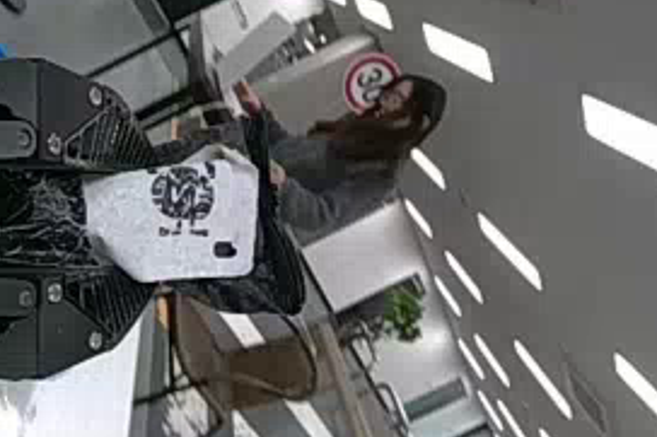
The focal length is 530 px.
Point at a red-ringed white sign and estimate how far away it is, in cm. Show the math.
Pixel: (375, 68)
Edges: (346, 102), (388, 59)
Size in pixels = sqrt((388 - 346)^2 + (102 - 59)^2) = 60 px
Physical size ≈ 45.1 cm
Depth = focal length * physical size / size in pixels = 530 * 45.1 / 60 = 398.4 cm
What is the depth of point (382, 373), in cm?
846.0
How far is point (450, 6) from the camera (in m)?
4.322
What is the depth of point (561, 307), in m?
4.842
